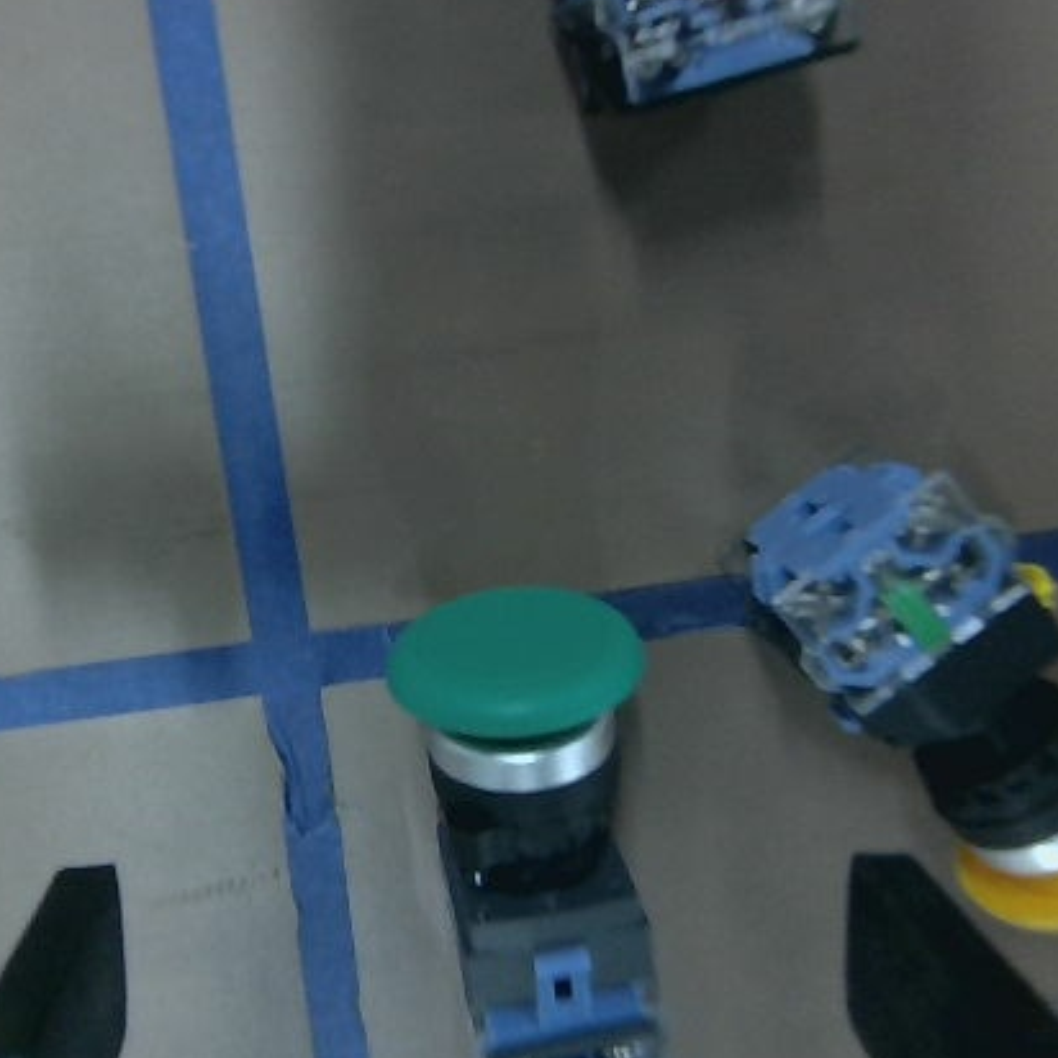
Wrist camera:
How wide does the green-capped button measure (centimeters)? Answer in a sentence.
That'd be about 3.8cm.

